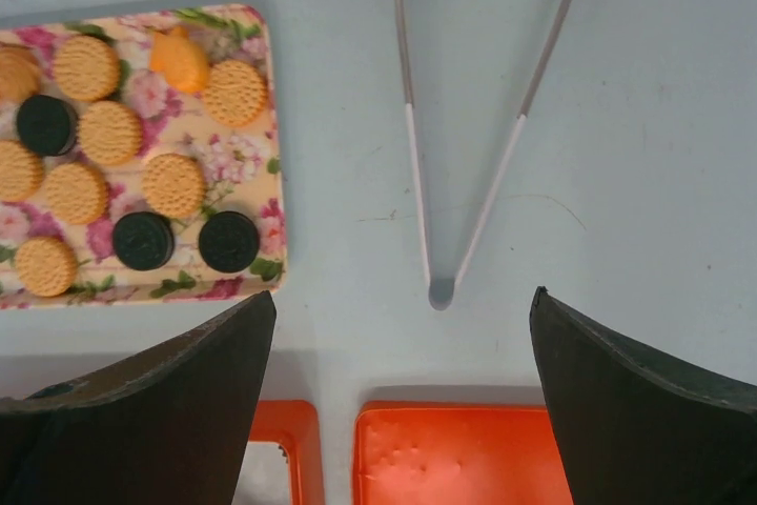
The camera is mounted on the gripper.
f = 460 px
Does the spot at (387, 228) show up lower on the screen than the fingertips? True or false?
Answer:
false
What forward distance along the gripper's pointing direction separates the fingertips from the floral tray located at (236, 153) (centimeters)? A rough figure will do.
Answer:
19 centimeters
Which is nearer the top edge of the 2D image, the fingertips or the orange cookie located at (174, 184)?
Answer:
the orange cookie located at (174, 184)
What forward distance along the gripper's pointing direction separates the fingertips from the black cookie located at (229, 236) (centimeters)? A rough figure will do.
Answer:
14 centimeters
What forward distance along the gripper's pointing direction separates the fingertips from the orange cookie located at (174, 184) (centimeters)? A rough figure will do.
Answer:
17 centimeters
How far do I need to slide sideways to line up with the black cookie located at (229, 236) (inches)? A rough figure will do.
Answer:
left: 5 inches
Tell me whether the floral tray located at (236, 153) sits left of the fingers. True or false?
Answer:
true
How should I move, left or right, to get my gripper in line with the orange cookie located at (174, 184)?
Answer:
left
